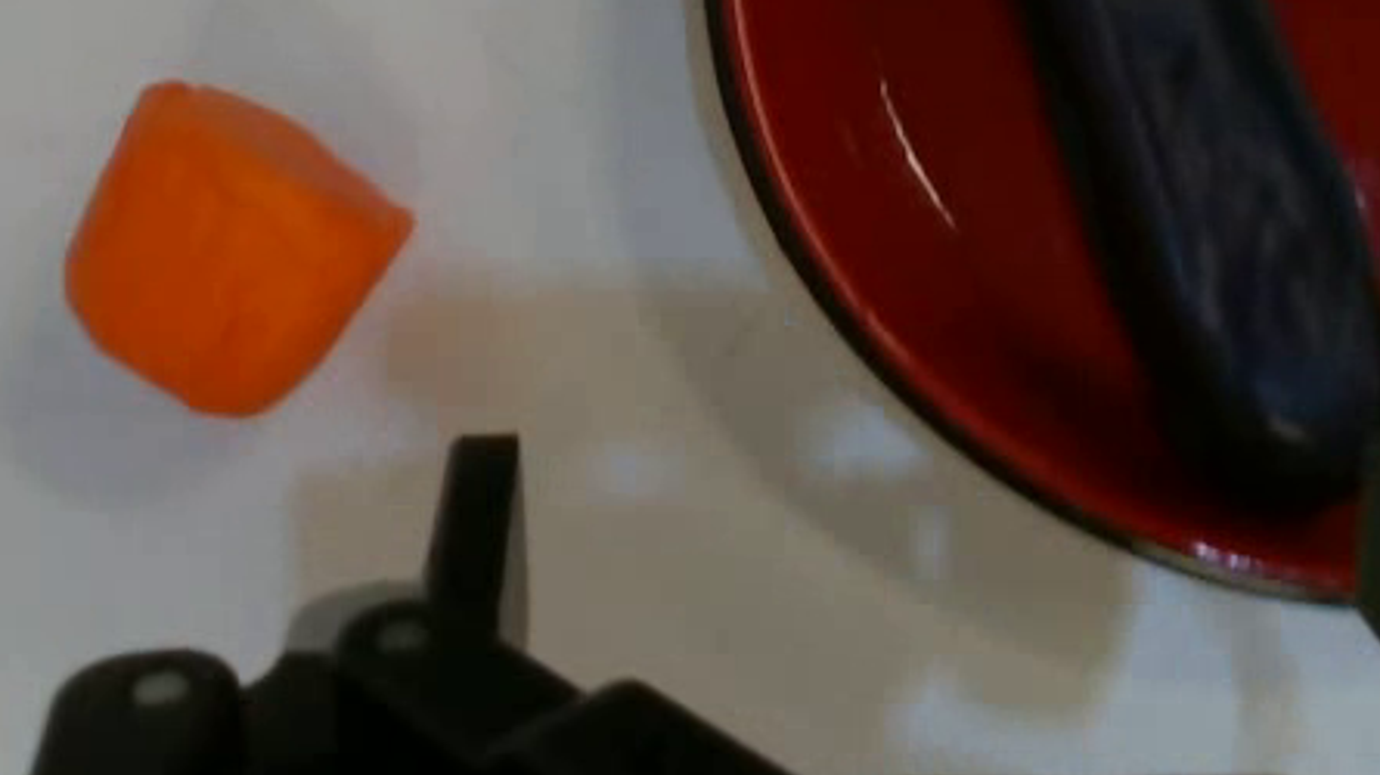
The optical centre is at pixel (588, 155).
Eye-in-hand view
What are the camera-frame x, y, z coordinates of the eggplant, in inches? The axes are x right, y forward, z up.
(3.9, 13.4, 1.0)

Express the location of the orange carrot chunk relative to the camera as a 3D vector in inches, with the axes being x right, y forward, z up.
(-2.6, 13.8, -0.7)

